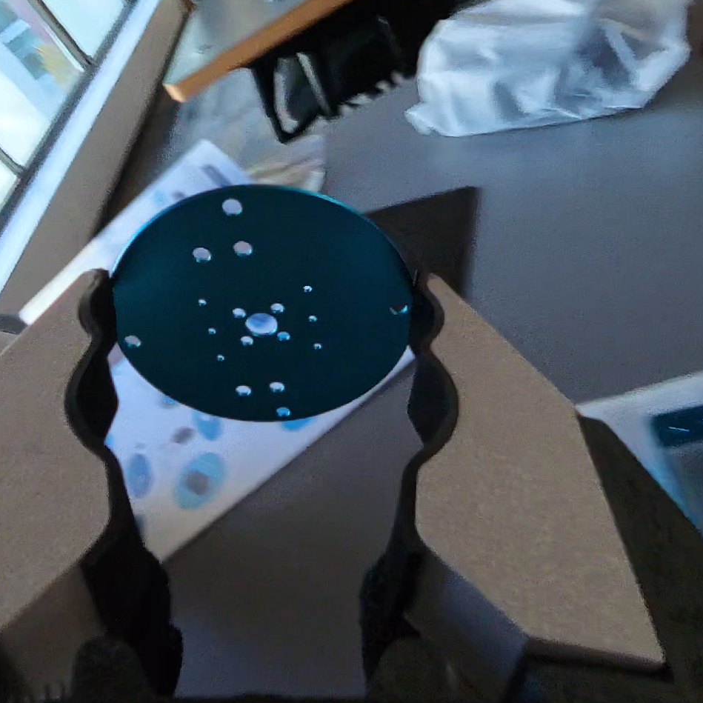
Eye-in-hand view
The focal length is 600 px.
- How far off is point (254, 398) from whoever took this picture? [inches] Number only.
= 6.5
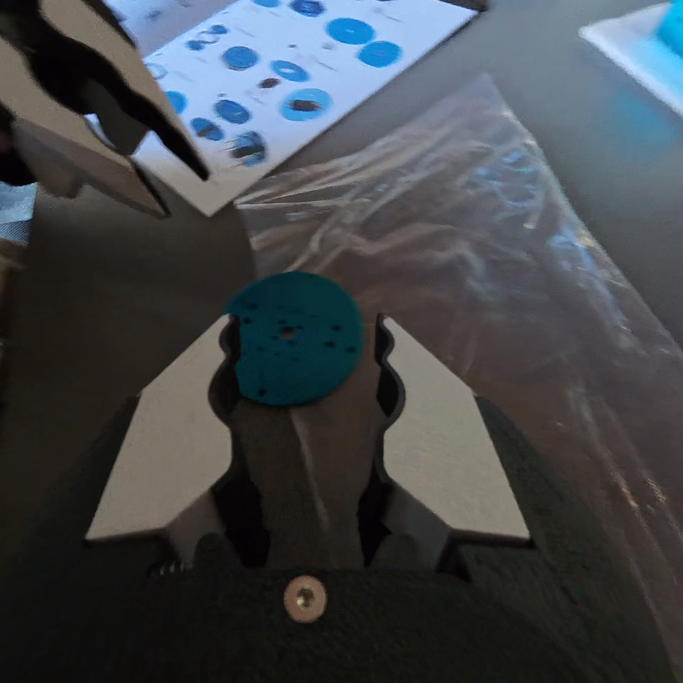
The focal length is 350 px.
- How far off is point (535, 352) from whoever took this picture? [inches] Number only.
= 7.1
